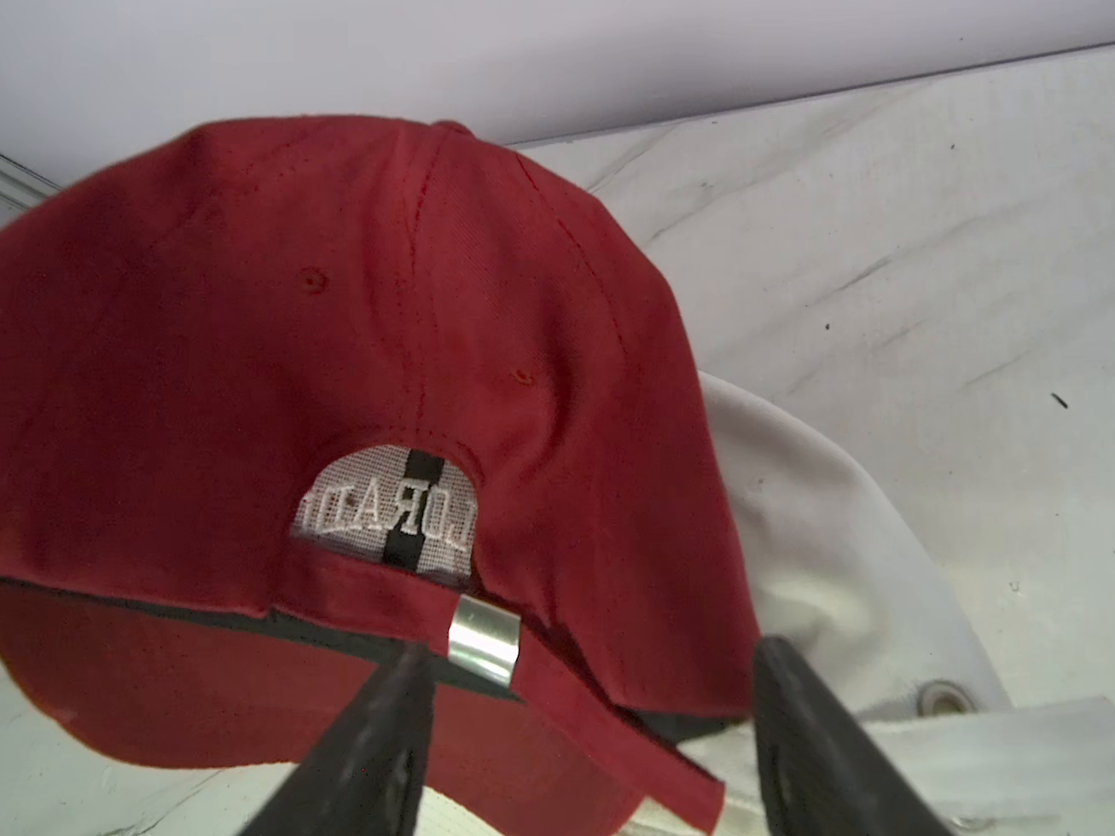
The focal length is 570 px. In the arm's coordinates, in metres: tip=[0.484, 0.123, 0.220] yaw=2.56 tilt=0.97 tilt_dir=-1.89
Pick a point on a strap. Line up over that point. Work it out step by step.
Strap: at (609, 729)
Going straight down, the gripper lands at: (652, 665)
Offset right in the picture ≈ -0.014 m
Offset up in the picture ≈ -0.014 m
Picture right, in the arm's axes = (cos(yaw), sin(yaw)) = (cos(2.56), sin(2.56)) = (-0.836, 0.549)
Picture up, in the arm's axes = (-sin(yaw), cos(yaw)) = (-0.549, -0.836)
Move = offset right × picture right + offset up × picture up = -0.014 × (-0.836, 0.549) + (-0.014) × (-0.549, -0.836) = (0.019, 0.004) m
Target = tip + move = (0.484, 0.123) + (0.019, 0.004) = (0.503, 0.127) m
Distance to move = √(0.019² + 0.004²) = 0.019 m
Already lined up (within 0.02 m)? 0.019 < 0.02, so yes
